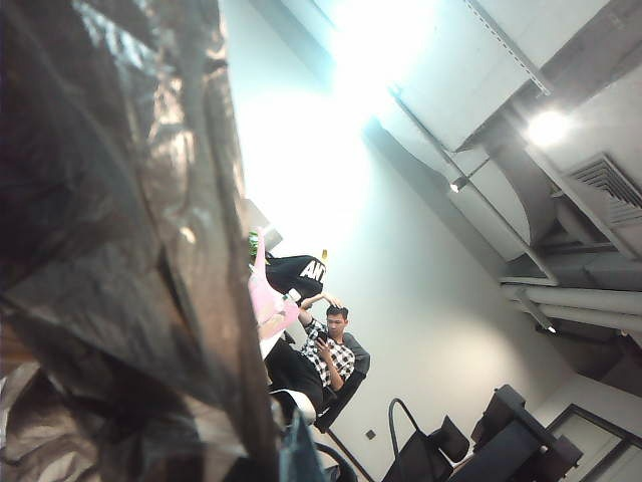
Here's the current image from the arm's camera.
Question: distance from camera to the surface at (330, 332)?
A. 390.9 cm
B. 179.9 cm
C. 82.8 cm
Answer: A.

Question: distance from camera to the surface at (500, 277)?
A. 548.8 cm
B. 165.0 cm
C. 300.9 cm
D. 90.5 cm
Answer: A.

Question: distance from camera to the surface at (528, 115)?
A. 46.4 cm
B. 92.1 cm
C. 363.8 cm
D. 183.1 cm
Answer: C.

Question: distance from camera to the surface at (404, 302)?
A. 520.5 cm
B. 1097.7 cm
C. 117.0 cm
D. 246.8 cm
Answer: A.

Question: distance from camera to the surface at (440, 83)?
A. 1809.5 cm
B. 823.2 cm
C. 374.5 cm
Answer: C.

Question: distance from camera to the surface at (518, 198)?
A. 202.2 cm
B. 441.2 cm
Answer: B.

